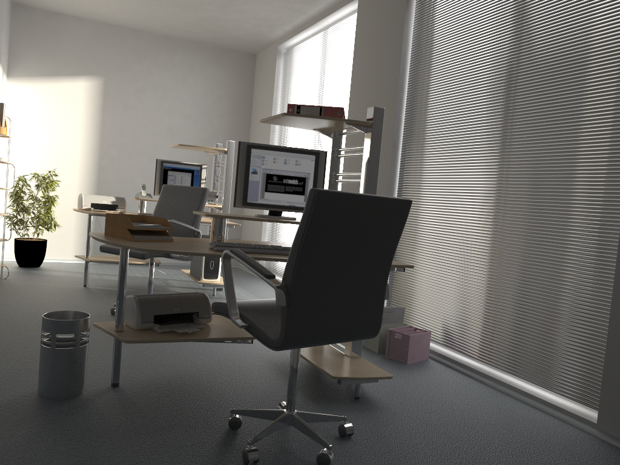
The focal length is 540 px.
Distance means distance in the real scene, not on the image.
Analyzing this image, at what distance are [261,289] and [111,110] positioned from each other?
3.02 m

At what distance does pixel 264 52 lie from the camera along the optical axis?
7213 mm

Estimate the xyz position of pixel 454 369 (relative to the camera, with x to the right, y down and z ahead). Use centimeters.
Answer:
(94, 89, 349)

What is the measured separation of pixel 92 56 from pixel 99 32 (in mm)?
297

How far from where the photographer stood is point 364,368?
2.88 m

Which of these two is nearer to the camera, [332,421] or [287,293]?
[287,293]

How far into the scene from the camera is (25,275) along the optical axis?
5.52 meters

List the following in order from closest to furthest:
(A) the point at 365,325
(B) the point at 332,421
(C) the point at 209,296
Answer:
(A) the point at 365,325, (B) the point at 332,421, (C) the point at 209,296

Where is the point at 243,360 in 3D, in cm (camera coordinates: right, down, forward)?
(-41, 78, 329)

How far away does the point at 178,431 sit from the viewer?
7.34 ft

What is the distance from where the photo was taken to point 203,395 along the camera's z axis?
8.75ft

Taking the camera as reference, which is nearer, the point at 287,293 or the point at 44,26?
the point at 287,293

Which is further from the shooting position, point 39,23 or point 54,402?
point 39,23

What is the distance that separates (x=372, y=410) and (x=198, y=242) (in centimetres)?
125

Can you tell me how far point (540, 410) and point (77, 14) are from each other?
6.41m

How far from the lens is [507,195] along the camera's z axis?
10.8 ft

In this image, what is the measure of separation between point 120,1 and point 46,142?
1919mm

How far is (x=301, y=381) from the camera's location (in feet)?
9.85

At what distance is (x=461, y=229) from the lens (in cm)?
366

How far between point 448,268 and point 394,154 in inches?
43.3

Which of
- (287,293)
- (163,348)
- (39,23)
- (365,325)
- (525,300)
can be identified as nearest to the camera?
(287,293)

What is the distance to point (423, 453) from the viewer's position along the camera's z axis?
87.9 inches

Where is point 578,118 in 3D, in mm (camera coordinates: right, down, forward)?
(1438, -611, 2876)
